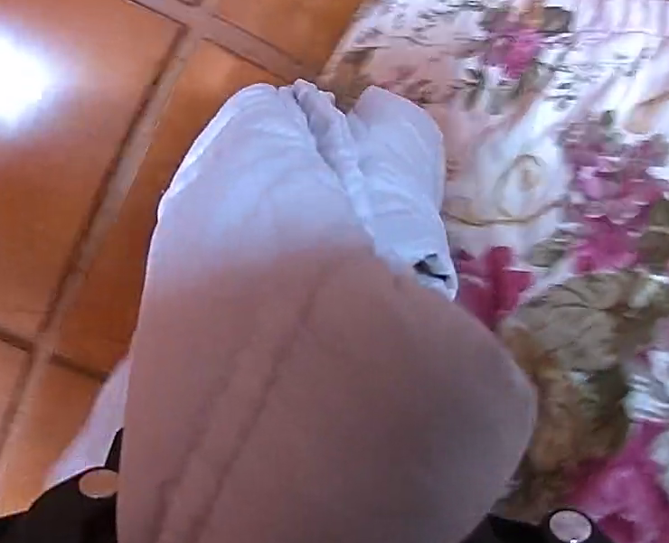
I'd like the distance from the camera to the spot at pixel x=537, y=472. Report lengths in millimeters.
Depth: 177 millimeters.
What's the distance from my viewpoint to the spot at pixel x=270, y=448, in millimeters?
Depth: 67 millimeters.
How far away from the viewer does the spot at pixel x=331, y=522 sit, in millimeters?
It's 63 millimeters away.
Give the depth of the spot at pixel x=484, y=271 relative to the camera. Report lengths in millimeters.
It's 240 millimeters away.
